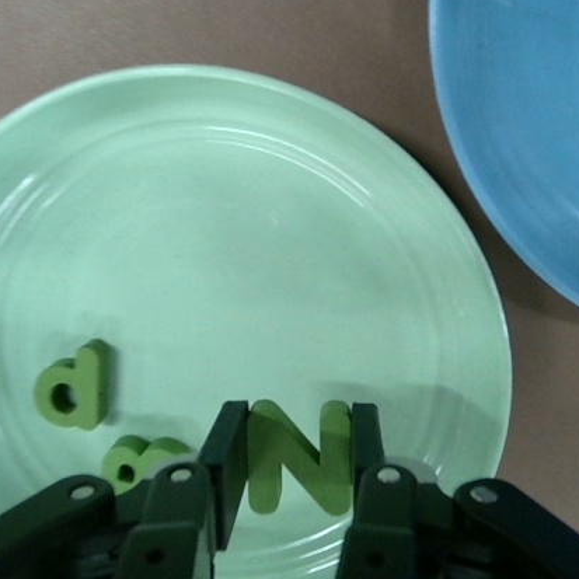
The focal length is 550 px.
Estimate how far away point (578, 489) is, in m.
0.20
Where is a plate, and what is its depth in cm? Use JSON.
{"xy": [208, 220], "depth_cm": 18.3}
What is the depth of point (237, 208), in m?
0.18
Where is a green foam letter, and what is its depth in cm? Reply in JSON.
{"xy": [70, 389], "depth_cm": 19.8}
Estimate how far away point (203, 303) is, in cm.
18.9
